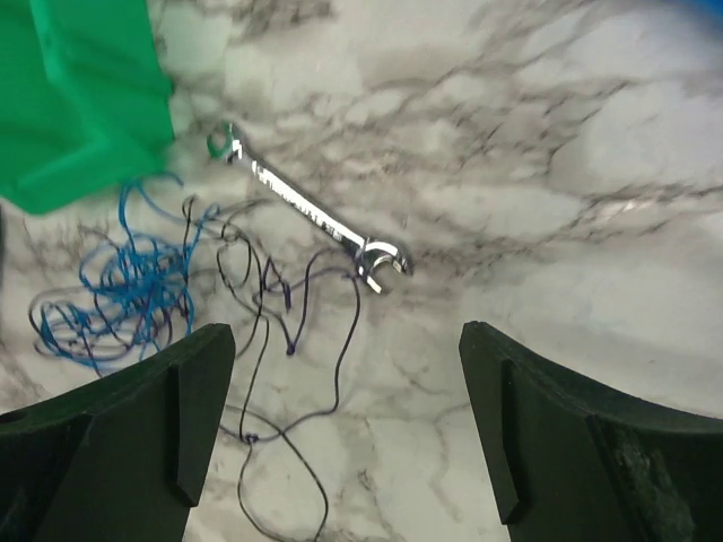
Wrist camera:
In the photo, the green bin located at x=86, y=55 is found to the left of the gripper.
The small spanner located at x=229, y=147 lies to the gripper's left.
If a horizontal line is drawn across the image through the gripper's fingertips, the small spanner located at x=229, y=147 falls above it.
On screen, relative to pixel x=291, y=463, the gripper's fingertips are higher.
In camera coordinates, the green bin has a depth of 0.22 metres.
